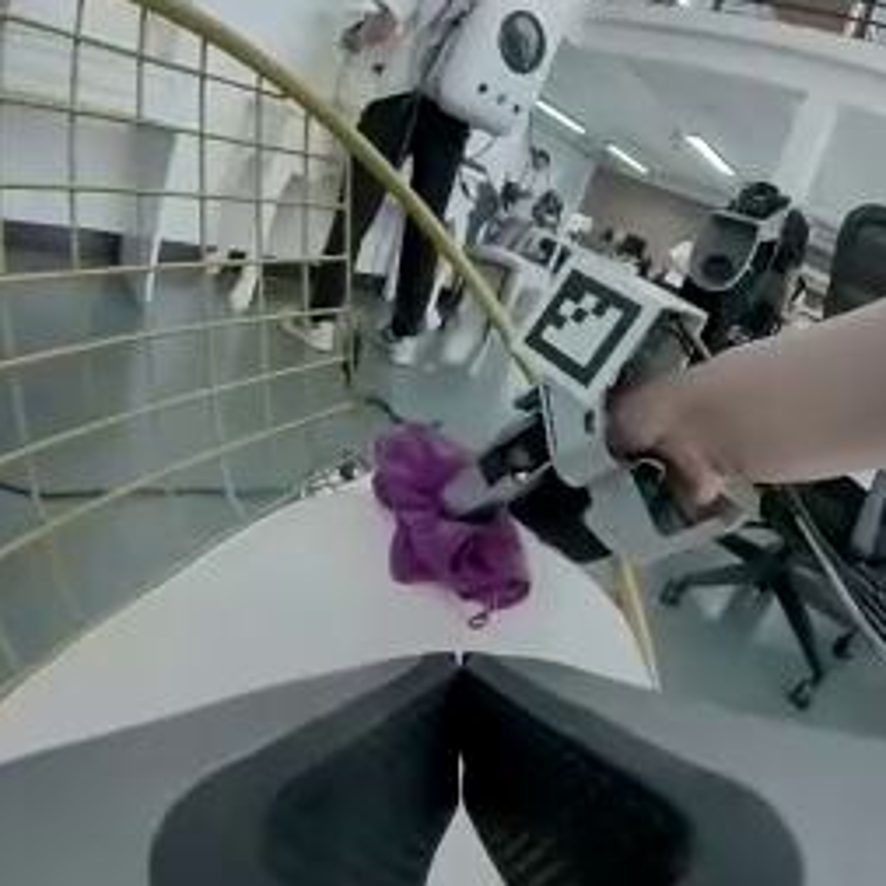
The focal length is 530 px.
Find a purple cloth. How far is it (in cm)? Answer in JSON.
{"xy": [481, 562], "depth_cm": 32.0}
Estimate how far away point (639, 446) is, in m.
0.269
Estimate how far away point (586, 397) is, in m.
0.259
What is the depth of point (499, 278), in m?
2.684
